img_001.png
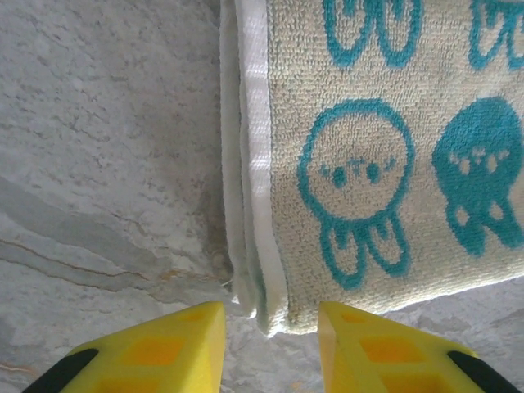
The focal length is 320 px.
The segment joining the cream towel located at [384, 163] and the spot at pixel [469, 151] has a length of 42 millimetres.
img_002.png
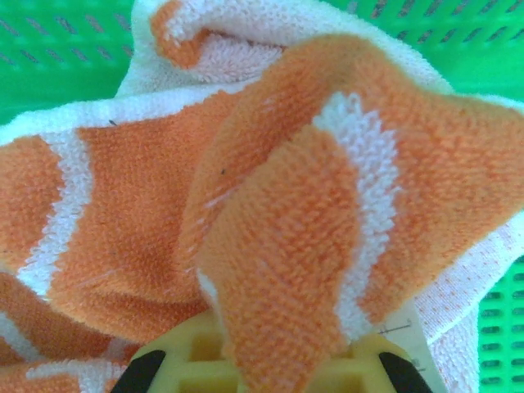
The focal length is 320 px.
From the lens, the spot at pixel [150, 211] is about 84 millimetres away.
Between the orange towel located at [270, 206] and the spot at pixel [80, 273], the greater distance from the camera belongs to the spot at pixel [80, 273].
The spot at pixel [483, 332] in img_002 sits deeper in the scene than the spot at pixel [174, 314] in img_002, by 32 millimetres.
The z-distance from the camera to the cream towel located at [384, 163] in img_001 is 121 millimetres.
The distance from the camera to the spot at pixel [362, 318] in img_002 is 63 millimetres.
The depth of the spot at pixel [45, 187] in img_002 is 80 millimetres.
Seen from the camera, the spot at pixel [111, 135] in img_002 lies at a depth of 86 millimetres.
